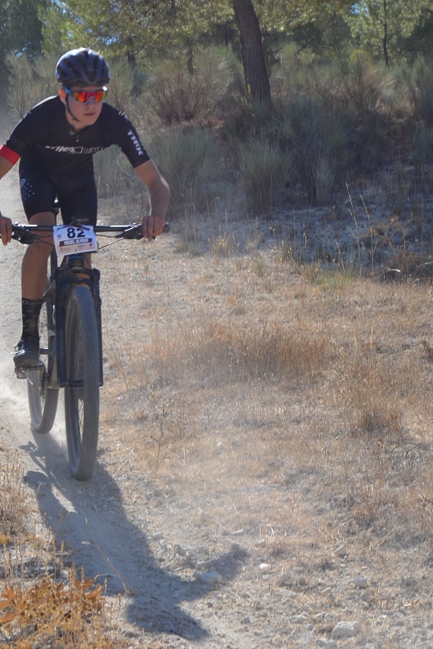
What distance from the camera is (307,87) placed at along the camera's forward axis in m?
17.1

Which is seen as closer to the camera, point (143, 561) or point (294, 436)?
point (143, 561)

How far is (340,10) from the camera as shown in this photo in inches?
621

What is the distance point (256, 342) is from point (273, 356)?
9.6 inches

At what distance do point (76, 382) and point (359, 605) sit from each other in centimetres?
181

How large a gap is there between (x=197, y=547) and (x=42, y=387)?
1.47 m

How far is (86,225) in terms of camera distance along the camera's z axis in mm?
4543

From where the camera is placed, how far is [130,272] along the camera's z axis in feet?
33.0

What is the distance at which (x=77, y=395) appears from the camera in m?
4.74

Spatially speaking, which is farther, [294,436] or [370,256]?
[370,256]

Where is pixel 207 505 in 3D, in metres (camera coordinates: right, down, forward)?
(-0.05, 0.90, 4.50)

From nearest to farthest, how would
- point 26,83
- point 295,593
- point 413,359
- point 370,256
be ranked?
1. point 295,593
2. point 413,359
3. point 370,256
4. point 26,83

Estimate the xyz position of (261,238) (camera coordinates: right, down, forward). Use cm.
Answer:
(57, -109, 1101)

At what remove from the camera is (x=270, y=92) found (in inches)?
680

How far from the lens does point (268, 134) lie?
567 inches

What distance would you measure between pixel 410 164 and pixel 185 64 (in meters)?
7.57

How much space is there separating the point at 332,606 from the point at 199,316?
4.50m

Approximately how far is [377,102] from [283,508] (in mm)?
12310

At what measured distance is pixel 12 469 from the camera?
15.3 ft

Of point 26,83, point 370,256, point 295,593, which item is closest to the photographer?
point 295,593

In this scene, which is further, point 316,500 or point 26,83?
point 26,83

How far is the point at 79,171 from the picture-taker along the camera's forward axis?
494 cm

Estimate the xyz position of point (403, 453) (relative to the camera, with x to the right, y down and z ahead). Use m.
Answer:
(0.99, 0.68, 4.74)
